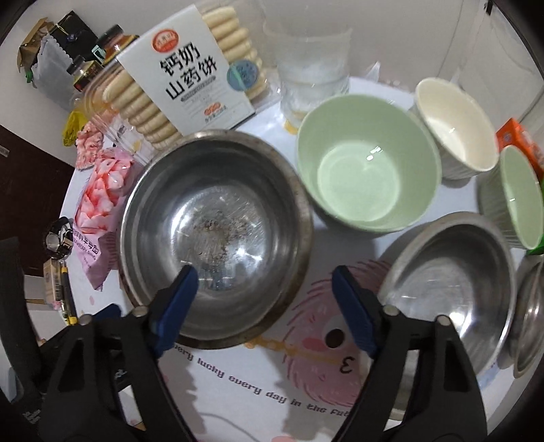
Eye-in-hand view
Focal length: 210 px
Prompt: Which one is less deep in the scene, the spot at (201,240) or the spot at (380,321)?
Response: the spot at (380,321)

Prompt: Give the depth of the spot at (220,318) relative to the camera. Use cm.
Response: 15.5cm

Prompt: The spot at (144,152) is it farther from camera than the spot at (392,234)? (yes/no)
Response: yes

Prompt: If I drew a straight line from the spot at (380,321) to the spot at (220,318), how long would it be? Use cm.
Response: 12.9cm

Prompt: Where along the depth axis is the spot at (158,205), counting from the camera? Use cm.
Response: 19.9cm

Prompt: distance from camera to the spot at (181,109)? Use cm.
Response: 17.9cm

Prompt: Length of the straight line joining the spot at (144,152) and the spot at (158,205)? Use cm.
Response: 11.7cm

Prompt: Estimate how far the spot at (392,234) lies from the spot at (201,240) in the physical scene. Use cm.
Response: 18.4cm

